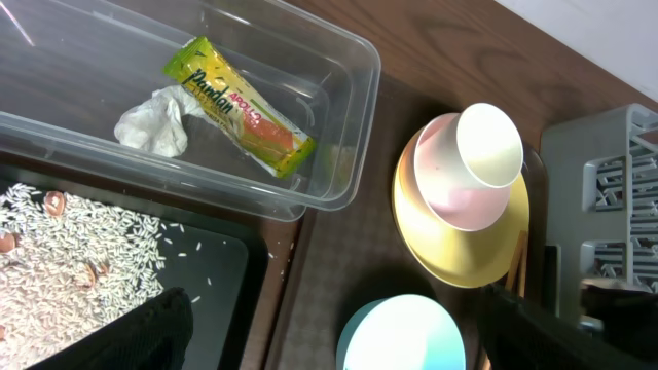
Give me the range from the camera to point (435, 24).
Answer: About 41.7 cm.
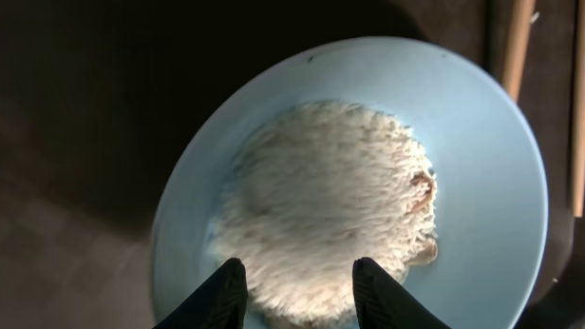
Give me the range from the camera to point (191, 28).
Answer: About 10.7 cm.
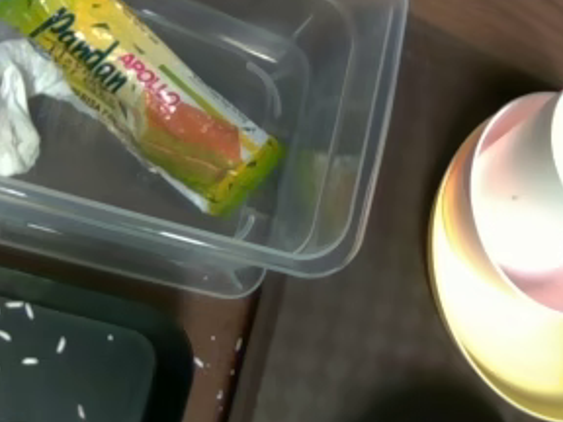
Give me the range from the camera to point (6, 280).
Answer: About 28.1 cm.
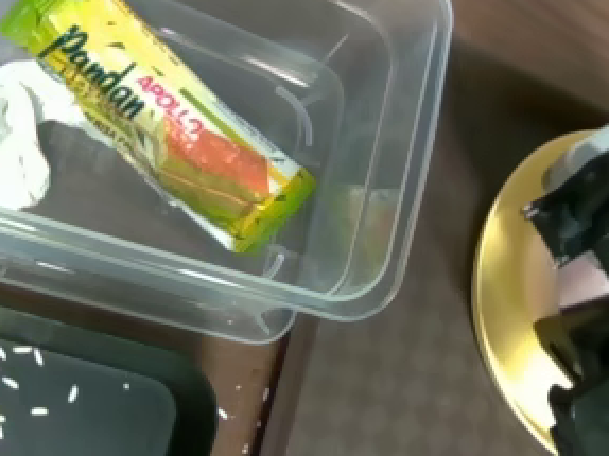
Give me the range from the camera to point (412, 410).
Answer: About 32.4 cm.
